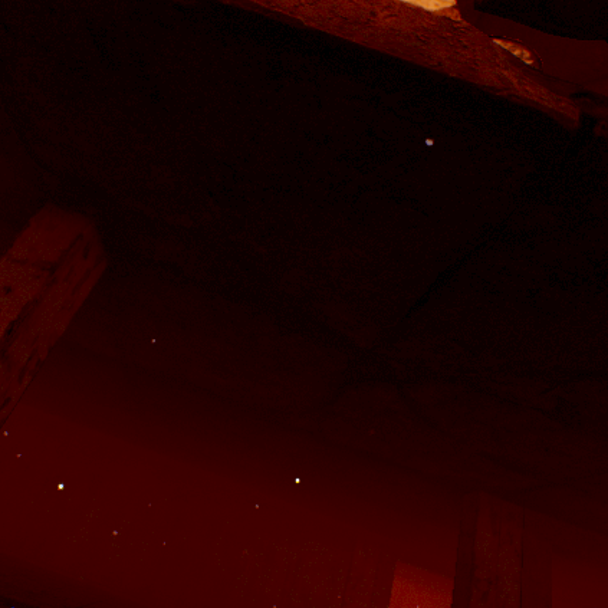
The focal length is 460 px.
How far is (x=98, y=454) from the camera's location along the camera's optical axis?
377 inches

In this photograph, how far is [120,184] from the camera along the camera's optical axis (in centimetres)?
261

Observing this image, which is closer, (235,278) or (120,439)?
(235,278)

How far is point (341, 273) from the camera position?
9.17 ft

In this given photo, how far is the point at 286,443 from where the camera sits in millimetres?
6514

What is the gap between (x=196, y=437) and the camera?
7.80 m

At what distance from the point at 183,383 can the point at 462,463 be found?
11.4ft

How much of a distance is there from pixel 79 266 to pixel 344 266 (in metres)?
2.03

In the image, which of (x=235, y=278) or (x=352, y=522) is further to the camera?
(x=352, y=522)

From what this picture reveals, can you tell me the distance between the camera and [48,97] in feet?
7.11

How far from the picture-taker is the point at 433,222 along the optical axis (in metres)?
2.13

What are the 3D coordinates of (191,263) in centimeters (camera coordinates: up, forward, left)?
(31, 357, 89)

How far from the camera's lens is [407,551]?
989cm

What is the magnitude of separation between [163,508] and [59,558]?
81.1 inches

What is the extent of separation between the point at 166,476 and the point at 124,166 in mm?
8704

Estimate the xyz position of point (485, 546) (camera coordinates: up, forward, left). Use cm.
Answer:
(-285, 541, -211)

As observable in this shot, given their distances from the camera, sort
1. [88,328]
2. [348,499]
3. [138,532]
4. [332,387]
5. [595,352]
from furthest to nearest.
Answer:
[138,532], [348,499], [88,328], [332,387], [595,352]

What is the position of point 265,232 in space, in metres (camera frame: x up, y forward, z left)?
(0.40, 2.60, 0.23)

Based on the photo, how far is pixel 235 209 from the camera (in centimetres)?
252

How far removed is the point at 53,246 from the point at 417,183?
2.56m

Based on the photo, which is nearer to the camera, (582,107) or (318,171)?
(582,107)

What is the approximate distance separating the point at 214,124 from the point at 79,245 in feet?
5.92

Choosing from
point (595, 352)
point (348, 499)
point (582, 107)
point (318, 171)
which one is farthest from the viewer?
point (348, 499)
